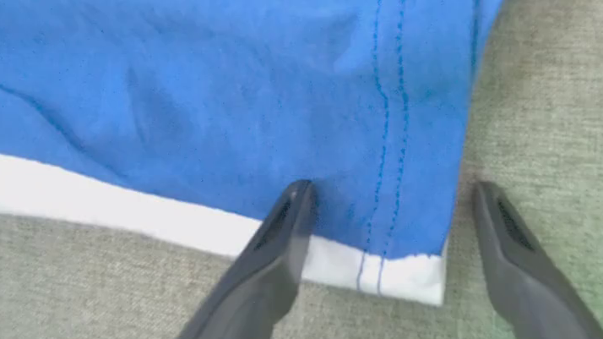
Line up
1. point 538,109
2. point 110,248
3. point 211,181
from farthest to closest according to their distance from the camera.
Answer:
point 110,248
point 211,181
point 538,109

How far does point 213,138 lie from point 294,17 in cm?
3.9

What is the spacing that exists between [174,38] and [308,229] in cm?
6.1

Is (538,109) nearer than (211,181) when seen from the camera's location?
Yes

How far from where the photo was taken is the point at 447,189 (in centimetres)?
9.0

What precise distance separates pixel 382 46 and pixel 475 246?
0.05m

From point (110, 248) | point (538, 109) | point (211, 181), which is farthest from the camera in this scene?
point (110, 248)

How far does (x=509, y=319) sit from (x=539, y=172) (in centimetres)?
3.5

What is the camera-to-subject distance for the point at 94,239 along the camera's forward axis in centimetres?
13.8

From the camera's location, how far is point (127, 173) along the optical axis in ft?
0.41

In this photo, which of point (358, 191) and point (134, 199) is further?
point (134, 199)

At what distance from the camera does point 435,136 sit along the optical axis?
0.09 meters

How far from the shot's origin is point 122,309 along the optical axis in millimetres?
133

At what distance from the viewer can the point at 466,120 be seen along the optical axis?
0.315 ft

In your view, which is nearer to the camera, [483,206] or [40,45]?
[483,206]

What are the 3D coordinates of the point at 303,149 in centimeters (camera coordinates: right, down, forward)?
(0.1, -0.5, 10.5)

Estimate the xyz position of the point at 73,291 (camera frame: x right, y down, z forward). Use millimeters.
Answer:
(-66, 36, 141)

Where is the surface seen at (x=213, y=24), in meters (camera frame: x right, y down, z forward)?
(-0.021, -0.035, 0.105)

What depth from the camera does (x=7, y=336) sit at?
0.495 ft

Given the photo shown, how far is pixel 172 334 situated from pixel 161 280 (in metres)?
0.01

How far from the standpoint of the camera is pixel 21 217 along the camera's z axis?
0.15m

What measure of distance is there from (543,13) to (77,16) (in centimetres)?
12.3

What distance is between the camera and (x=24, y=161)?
13.6 cm
